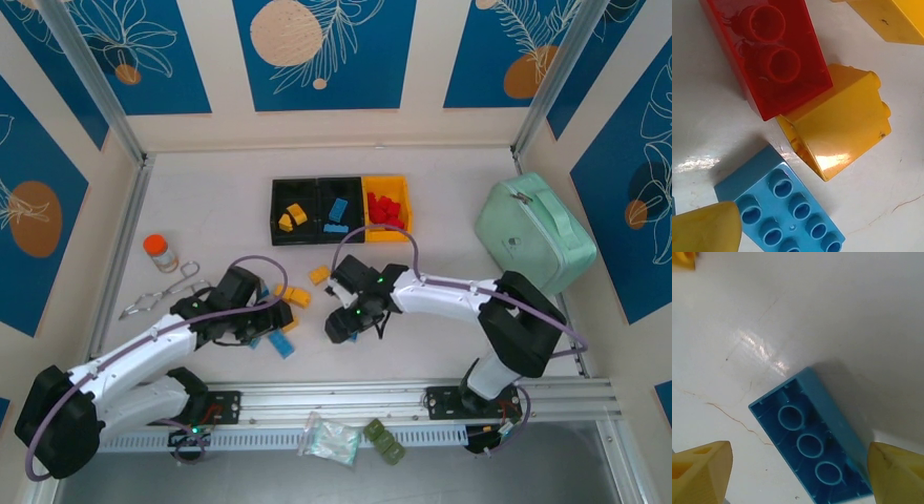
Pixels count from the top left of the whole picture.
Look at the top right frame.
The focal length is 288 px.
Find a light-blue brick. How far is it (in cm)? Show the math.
Position in the image: (783, 223)
Opposite edges: (753, 241), (811, 194)
Size in pixels = sqrt((811 - 753)^2 + (241 - 194)^2) = 75 px
Real size ≈ 3.1 cm
Depth = focal length * real size / size in pixels = 288 * 3.1 / 75 = 11.9 cm
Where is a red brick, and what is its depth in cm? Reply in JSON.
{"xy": [766, 44], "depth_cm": 10.4}
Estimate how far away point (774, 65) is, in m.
0.107
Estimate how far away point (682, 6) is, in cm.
10.4
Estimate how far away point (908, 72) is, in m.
0.170
